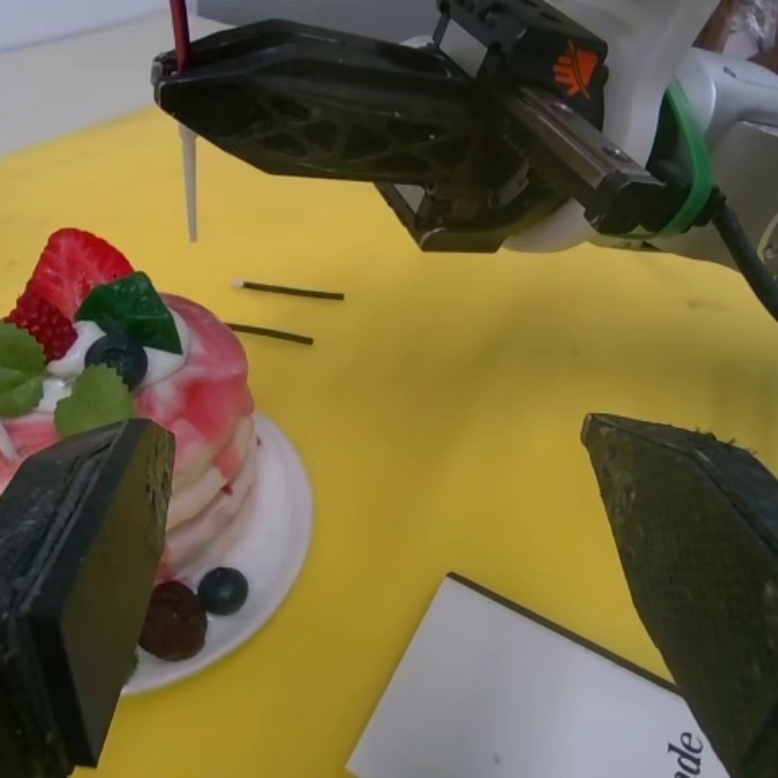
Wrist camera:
**Question:** Someone behind the camera has a finger on the dark berry at [221, 587]. Should I tell them to slide it left or right to reach the pink layered cake at [91, 349]?
(A) left
(B) right
**Answer:** (A)

**Question:** Project the centers of the raspberry at [34, 315] and the dark berry at [221, 587] onto the image's horizontal axis. Which end of the resulting interval, left or right, comes from the dark berry at [221, 587]?
(A) right
(B) left
**Answer:** (A)

**Question:** If this photo were flipped top-to-bottom, on which side of centre would the raspberry at [34, 315] be: right or left?
(A) right
(B) left
**Answer:** (B)

**Question:** Which side of centre, right or left, is the only one the pink layered cake at [91, 349] is present in?
(A) left
(B) right
**Answer:** (A)

